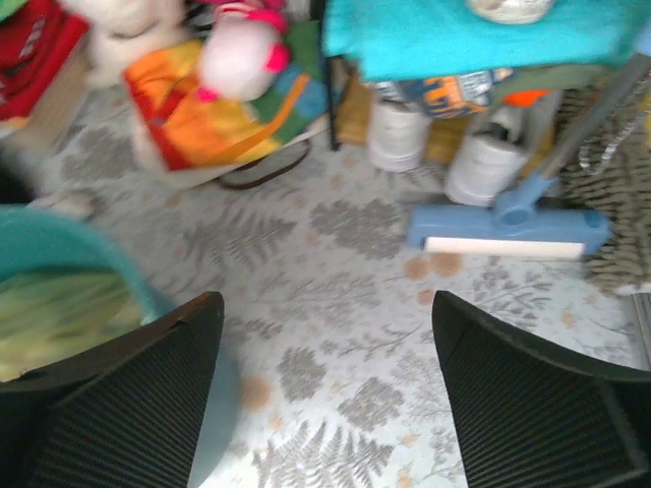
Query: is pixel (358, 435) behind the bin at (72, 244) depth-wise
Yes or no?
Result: Yes.
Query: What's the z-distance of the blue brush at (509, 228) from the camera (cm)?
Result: 45.3
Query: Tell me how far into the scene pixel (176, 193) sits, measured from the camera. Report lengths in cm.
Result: 56.4
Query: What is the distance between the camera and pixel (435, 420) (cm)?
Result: 44.1
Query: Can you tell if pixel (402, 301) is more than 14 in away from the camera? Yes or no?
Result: Yes.
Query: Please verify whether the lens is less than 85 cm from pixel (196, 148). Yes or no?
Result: Yes.
